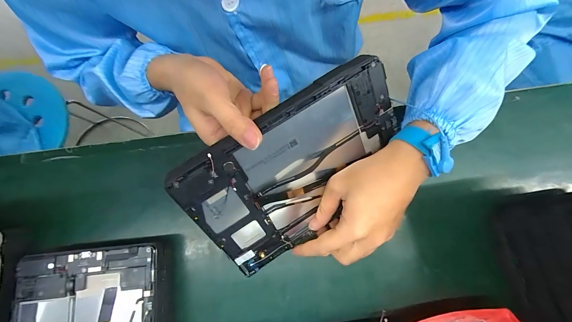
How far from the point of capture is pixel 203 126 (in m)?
0.240

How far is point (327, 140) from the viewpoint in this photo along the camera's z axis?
263 millimetres

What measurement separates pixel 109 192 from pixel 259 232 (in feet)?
0.716

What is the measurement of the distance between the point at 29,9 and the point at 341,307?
0.480 meters

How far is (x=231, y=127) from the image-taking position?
217 mm

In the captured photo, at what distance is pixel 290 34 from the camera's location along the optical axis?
0.310m

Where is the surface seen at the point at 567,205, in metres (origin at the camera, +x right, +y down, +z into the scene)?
(0.257, 0.041, 0.224)

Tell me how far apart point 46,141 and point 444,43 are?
2.815 ft

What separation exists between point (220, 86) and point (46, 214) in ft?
1.037

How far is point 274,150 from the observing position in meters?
0.244

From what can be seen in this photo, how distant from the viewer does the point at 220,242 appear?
0.262 m

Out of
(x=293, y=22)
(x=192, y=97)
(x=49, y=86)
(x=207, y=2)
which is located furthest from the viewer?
(x=49, y=86)

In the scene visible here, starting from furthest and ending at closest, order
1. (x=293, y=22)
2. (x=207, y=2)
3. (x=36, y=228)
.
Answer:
(x=36, y=228) → (x=293, y=22) → (x=207, y=2)

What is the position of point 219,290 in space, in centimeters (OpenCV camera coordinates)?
(-8.4, 16.3, 30.7)

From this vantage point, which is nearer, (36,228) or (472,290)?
(472,290)

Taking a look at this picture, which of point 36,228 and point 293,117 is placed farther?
point 36,228

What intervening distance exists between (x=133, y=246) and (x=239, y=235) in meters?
0.121

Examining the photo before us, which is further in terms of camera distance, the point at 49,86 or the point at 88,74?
the point at 49,86

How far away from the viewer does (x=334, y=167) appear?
0.282 meters

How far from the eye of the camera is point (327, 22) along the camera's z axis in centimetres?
30.5

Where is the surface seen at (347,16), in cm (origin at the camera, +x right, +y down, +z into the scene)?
(7.3, -17.4, 29.3)

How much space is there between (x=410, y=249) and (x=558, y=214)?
0.148m

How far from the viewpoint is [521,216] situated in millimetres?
276
